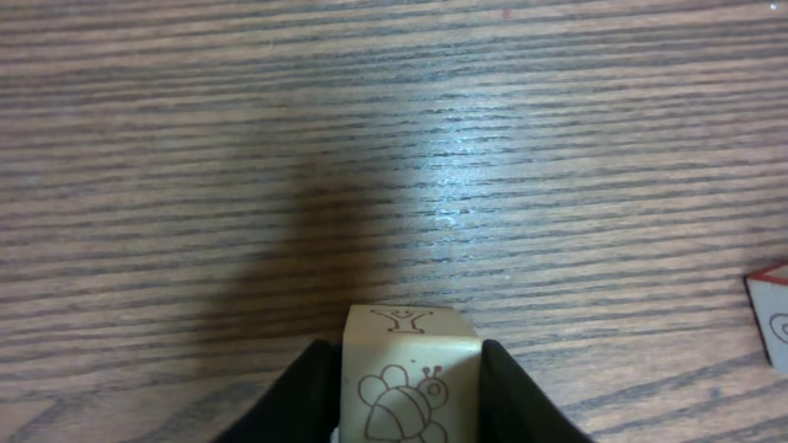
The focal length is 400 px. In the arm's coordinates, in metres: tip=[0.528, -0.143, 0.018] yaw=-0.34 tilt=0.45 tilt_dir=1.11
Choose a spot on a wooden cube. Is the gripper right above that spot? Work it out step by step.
Wooden cube: pixel (411, 346)
Spot straight below the gripper: (390, 364)
Gap right in the image ≈ 0.005 m
Gap up in the image ≈ 0.008 m
Image right, in the arm's axes = (cos(yaw), sin(yaw)) = (cos(-0.34), sin(-0.34)) = (0.943, -0.333)
Image up, in the arm's axes = (-sin(yaw), cos(yaw)) = (0.333, 0.943)
Move = gap right · image right + gap up · image up = 0.005 · (0.943, -0.333) + 0.008 · (0.333, 0.943) = (0.007, 0.006) m
Goal = tip + move = (0.528, -0.143) + (0.007, 0.006) = (0.535, -0.137) m
Length of the move = √(0.007² + 0.006²) = 0.009 m
Lined up (within 0.02 m)? 0.009 < 0.02, so yes
